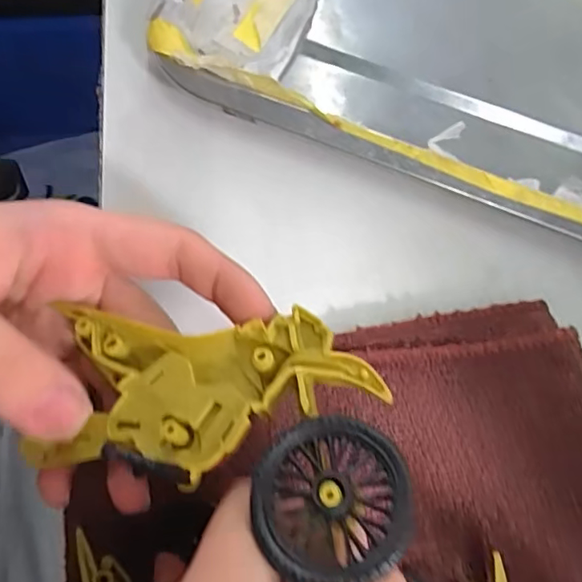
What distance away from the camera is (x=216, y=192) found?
0.829 feet

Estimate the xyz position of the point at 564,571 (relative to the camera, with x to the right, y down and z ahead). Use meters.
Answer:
(0.090, 0.092, 0.187)

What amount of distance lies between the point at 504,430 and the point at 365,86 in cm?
15.7

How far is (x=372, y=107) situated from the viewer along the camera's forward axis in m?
0.246

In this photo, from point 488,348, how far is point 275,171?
0.371 ft

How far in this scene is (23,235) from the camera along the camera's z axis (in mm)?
158

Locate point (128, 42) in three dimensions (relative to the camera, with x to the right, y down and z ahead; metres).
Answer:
(-0.076, -0.117, 0.245)

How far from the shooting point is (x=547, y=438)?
7.78 inches

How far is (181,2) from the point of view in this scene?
226 mm

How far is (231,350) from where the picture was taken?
161mm

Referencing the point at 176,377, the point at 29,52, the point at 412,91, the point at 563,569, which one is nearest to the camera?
the point at 176,377

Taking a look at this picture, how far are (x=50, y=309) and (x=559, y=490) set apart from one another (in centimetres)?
18.4

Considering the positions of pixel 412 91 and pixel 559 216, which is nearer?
pixel 559 216

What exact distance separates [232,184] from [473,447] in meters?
0.148

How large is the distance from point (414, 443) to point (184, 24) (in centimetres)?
19.4

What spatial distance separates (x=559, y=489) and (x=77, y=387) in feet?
0.536

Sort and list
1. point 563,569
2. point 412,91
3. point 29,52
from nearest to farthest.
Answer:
point 563,569
point 412,91
point 29,52

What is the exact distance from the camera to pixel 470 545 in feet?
0.629

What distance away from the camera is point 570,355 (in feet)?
0.655

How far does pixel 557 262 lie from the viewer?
0.220 metres

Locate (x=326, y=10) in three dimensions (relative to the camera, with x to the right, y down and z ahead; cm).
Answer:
(1.7, -13.4, 25.0)

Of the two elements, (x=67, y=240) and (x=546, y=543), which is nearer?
(x=67, y=240)

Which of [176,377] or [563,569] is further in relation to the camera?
[563,569]
